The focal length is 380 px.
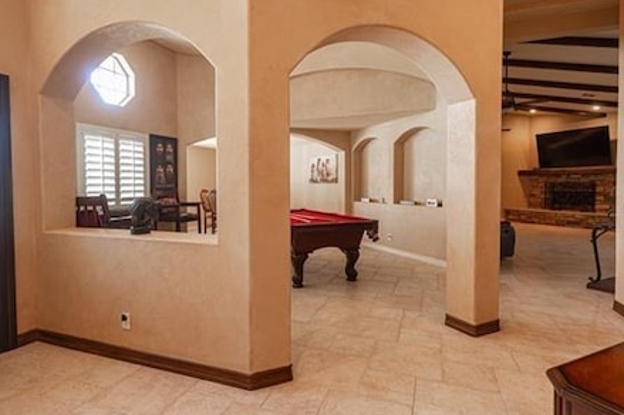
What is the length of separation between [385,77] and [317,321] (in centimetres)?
463

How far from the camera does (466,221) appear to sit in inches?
143

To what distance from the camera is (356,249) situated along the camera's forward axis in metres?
5.52

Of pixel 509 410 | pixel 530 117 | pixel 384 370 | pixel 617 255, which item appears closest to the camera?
pixel 509 410

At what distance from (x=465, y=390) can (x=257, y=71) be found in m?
2.62

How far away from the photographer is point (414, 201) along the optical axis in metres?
7.74

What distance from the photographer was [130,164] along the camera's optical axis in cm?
648

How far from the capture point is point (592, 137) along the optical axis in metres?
11.7

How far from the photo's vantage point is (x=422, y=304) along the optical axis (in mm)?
4570

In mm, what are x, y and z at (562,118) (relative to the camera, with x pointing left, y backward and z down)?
(-8171, -12910, -2944)

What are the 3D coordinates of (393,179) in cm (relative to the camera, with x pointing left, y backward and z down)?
(-162, -782, -57)

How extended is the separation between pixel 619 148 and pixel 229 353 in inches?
184

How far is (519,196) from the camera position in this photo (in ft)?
44.1

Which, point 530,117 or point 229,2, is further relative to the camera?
point 530,117

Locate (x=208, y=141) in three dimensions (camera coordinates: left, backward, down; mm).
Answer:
(2350, -8422, -1494)

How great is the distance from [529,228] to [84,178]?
11.9 m

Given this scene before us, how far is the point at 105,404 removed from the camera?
2.49 meters

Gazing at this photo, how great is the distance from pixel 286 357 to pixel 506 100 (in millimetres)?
6638

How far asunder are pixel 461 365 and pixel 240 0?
3171 millimetres

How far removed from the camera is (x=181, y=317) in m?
2.87

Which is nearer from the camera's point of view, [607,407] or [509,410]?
[607,407]

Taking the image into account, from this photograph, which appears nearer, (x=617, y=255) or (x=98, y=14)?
(x=98, y=14)

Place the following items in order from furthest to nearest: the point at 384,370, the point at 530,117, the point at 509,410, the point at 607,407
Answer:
the point at 530,117 > the point at 384,370 > the point at 509,410 > the point at 607,407
